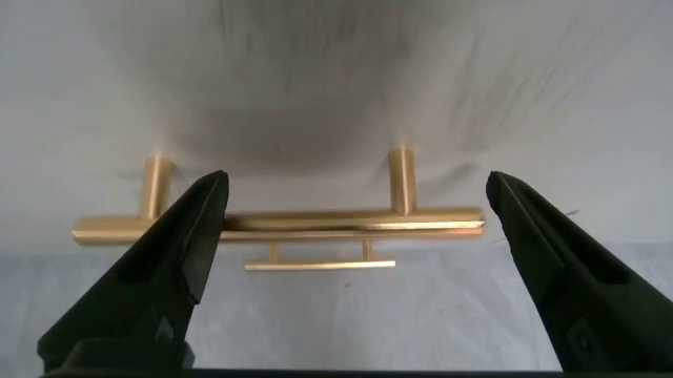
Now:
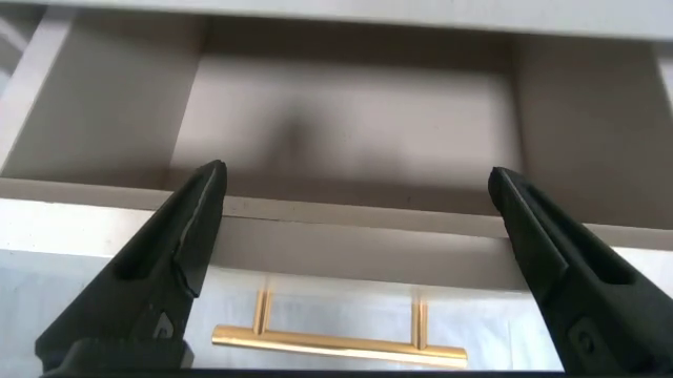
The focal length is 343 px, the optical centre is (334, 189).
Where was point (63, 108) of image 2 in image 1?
out of view
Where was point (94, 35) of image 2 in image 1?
out of view
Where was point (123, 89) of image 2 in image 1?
out of view
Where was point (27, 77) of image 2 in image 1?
out of view
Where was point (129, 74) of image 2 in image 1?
out of view
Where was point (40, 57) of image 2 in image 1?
out of view
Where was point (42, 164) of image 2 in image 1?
out of view
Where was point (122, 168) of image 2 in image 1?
out of view
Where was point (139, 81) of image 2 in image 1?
out of view
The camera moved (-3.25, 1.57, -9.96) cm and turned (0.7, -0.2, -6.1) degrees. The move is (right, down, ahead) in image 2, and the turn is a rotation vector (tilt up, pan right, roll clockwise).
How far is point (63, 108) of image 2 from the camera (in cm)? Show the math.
Match in image 1: out of view, so can't triangulate
Depth by eye ≈ 19.1 cm
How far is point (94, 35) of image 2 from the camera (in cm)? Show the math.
Match in image 1: out of view, so can't triangulate
Depth by eye ≈ 20.4 cm
